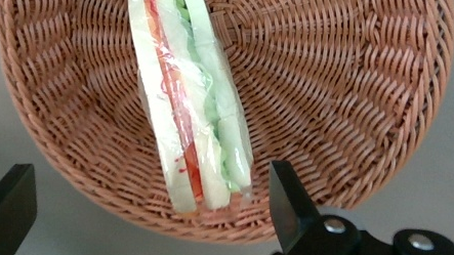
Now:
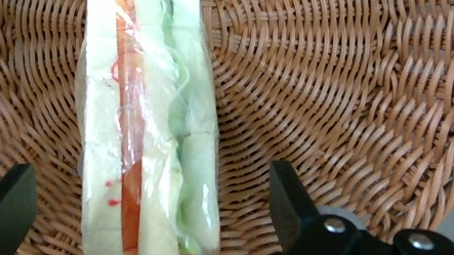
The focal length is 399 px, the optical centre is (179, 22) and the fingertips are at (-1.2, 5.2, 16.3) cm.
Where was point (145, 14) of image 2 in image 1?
[174, 41]
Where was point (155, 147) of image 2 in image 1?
[199, 132]
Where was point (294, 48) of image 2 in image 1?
[293, 29]
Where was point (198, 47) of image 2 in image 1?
[215, 57]
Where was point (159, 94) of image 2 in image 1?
[195, 97]
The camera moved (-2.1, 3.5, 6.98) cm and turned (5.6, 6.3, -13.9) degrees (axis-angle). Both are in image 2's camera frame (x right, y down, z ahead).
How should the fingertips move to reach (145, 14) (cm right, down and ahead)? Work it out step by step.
In image 1: (174, 41)
Lens distortion: small
Without the rotation = (174, 41) rotated by (-5.6, -6.3, 13.9) degrees = (121, 73)
Parallax in y = 73 - 14 = 59 px
Pixels from centre = 73 - 22 = 51 px
Depth = (focal length * move down - pixels from centre * move ahead) / parallax = (399 * 3.5 - 51 * 6.98) / 59 = (1396.5 - 355.98) / 59 = 1040.52 / 59 = 17.6 cm
Right of the camera = (x - centre x) * depth / focal length = (145 - 179) * 17.6 / 399 = -1.5 cm
Down from the camera = (y - centre y) * depth / focal length = (14 - 22) * 17.6 / 399 = -0.4 cm
Offset = (right, down, depth) - fingertips = (-1.5, -0.4, 17.6) - (-1.2, 5.2, 16.3) = (-0.3, -5.6, 1.3) cm
Would closing now pinch that exact spot? no
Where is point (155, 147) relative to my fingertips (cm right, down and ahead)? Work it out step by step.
In image 1: (199, 132)
Lens distortion: small
Without the rotation = (199, 132) rotated by (-5.6, -6.3, 13.9) degrees = (123, 172)
Parallax in x = 123 - 155 = -32 px
Pixels from centre = 123 - 179 = -56 px
Depth = (focal length * move right - pixels from centre * move ahead) / parallax = (399 * (-2.1) - (-56) * 6.98) / (-32) = (-837.9 - (-390.88)) / (-32) = -447.02 / (-32) = 14.0 cm
Right of the camera = (x - centre x) * depth / focal length = (155 - 179) * 14.0 / 399 = -0.8 cm
Down from the camera = (y - centre y) * depth / focal length = (147 - 22) * 14.0 / 399 = 4.4 cm
Offset = (right, down, depth) - fingertips = (-0.8, 4.4, 14.0) - (-1.2, 5.2, 16.3) = (0.4, -0.8, -2.3) cm
Would closing now pinch that exact spot? maybe
